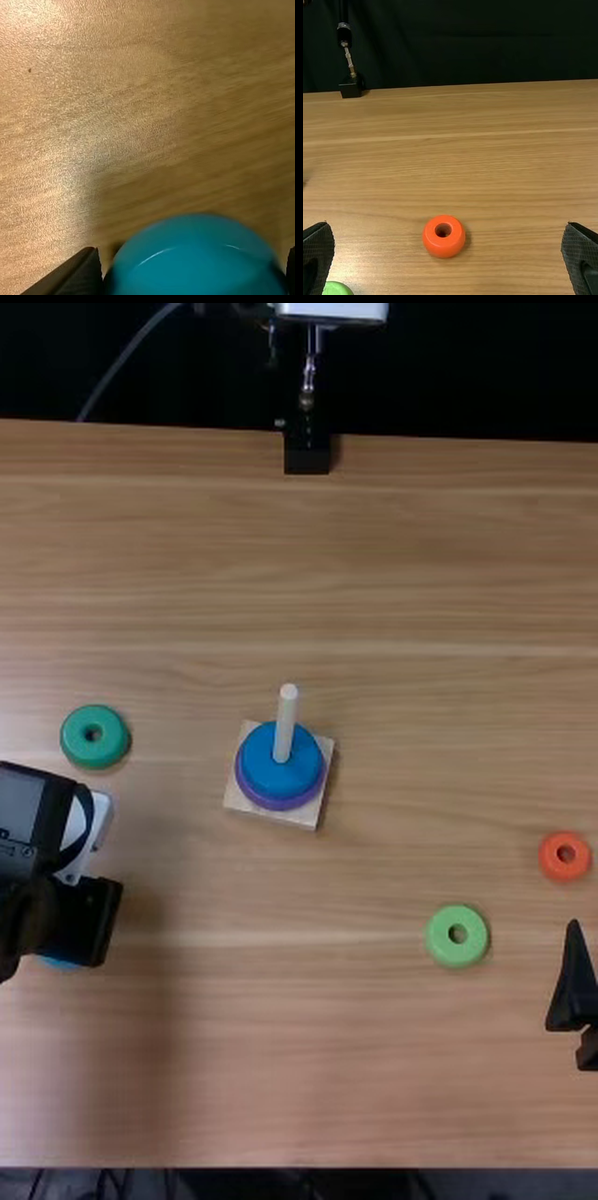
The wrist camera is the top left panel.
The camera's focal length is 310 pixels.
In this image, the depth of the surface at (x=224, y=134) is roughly 10 centimetres.
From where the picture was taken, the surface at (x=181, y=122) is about 10 centimetres away.
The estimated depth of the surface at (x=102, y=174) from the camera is 10 centimetres.
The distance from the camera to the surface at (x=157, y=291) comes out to 9 centimetres.
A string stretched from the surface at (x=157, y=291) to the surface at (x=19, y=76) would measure 8 centimetres.
